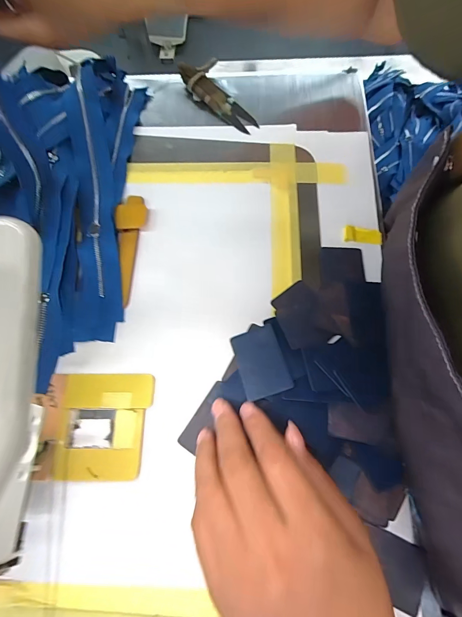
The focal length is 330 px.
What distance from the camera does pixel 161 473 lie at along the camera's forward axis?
22.4cm

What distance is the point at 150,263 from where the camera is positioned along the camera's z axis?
286 mm

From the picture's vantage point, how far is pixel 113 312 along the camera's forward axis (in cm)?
26.8

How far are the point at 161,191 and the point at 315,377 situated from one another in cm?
22.0

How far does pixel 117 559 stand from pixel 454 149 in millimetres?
322

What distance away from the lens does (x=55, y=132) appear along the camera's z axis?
299mm

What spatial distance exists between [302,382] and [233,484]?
0.297 feet

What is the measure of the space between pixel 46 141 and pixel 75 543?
12.46 inches

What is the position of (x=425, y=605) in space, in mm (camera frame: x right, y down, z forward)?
(117, 177, 195)

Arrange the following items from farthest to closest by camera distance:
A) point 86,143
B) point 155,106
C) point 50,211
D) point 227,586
point 155,106
point 86,143
point 50,211
point 227,586

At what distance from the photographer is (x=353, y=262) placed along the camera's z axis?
274 mm

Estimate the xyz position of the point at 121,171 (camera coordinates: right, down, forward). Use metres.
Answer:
(-0.107, -0.134, 0.320)

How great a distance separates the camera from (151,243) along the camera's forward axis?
293mm

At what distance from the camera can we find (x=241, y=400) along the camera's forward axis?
0.775 feet

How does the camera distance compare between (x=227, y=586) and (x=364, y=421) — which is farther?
(x=364, y=421)

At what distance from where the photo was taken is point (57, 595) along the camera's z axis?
20.4cm

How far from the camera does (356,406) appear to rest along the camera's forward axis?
0.731 ft

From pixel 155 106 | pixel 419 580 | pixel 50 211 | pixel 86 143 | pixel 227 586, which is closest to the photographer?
pixel 227 586

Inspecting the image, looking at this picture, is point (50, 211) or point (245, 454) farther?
point (50, 211)

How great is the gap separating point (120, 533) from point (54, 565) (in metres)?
0.046

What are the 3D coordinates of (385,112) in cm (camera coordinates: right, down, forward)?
(27.3, -34.6, 57.7)

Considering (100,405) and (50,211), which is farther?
(50,211)

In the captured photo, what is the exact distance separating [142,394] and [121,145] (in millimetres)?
250
